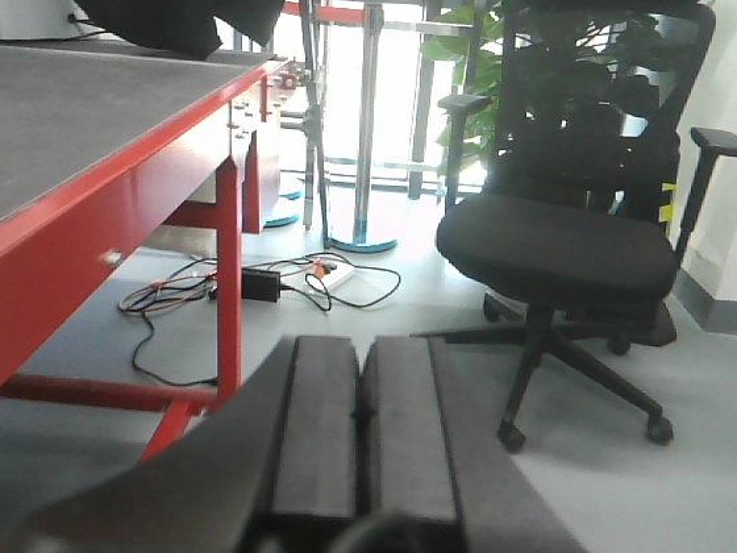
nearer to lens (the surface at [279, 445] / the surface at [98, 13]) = surface at [279, 445]
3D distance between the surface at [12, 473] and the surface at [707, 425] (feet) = 5.0
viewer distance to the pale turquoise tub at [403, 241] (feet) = Can't see any pale turquoise tub.
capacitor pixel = Not in the image.
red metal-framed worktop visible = Yes.
